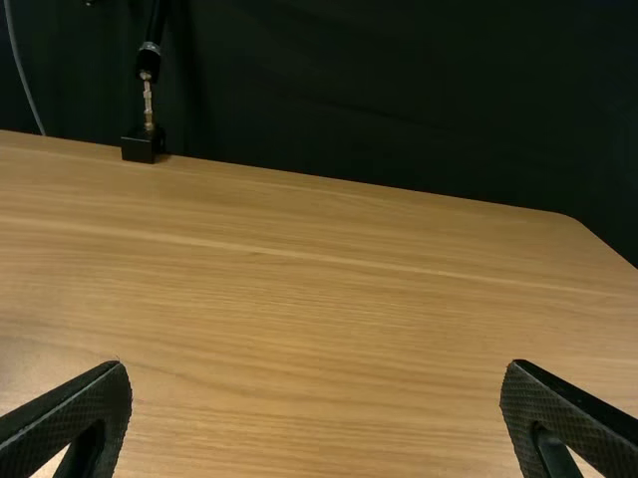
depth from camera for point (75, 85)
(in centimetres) 65.4
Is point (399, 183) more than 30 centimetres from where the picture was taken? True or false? true
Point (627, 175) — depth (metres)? 0.679
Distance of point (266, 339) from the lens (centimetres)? 31.1
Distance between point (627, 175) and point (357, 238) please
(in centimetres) 55.8
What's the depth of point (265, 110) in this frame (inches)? 26.4
